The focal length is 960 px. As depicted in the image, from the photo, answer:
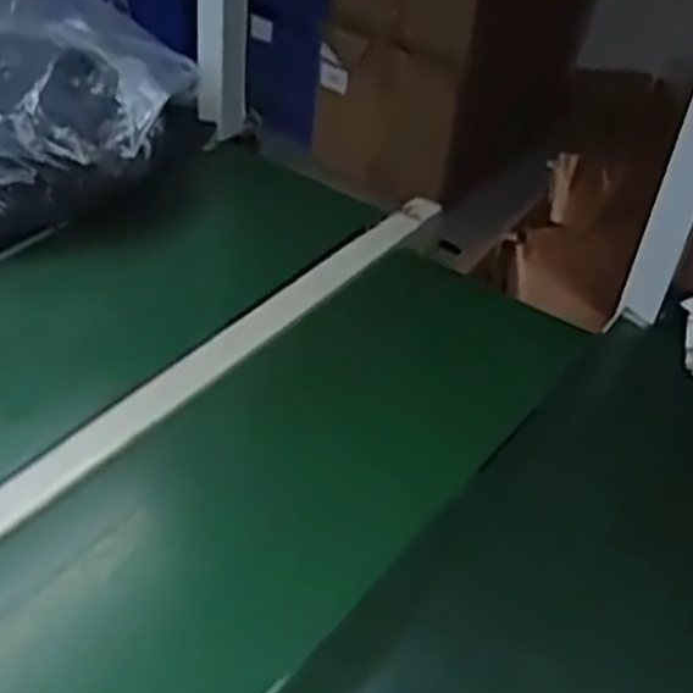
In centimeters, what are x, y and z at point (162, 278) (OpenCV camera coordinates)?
(-20.7, -7.6, 107.9)

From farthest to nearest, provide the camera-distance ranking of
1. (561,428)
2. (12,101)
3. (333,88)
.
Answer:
(333,88), (561,428), (12,101)

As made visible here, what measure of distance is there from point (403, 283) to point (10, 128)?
1.371 feet

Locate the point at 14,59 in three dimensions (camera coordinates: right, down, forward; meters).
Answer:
(-0.336, -0.290, 0.965)

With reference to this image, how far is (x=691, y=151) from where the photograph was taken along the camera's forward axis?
1107 mm

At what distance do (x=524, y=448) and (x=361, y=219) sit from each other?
0.311m

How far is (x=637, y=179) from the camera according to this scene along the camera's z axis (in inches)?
48.22

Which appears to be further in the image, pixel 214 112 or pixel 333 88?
pixel 333 88

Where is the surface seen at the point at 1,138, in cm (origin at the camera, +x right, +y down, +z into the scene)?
(-32.8, -19.8, 90.6)

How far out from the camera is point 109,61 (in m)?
0.990

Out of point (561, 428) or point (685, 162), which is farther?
point (685, 162)

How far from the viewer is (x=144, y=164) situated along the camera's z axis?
98.3 cm

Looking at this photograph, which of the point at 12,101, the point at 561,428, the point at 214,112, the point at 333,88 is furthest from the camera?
the point at 333,88

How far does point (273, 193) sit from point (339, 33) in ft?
3.442

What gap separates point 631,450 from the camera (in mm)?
1030

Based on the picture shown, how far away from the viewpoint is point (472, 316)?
103.1cm

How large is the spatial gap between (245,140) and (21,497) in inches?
22.58

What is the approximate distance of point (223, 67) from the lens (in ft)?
3.612

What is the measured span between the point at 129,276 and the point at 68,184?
0.459 feet

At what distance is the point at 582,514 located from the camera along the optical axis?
1085 millimetres

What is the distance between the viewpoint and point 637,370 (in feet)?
3.209

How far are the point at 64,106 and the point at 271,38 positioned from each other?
54.05 inches

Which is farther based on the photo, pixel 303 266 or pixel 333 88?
pixel 333 88
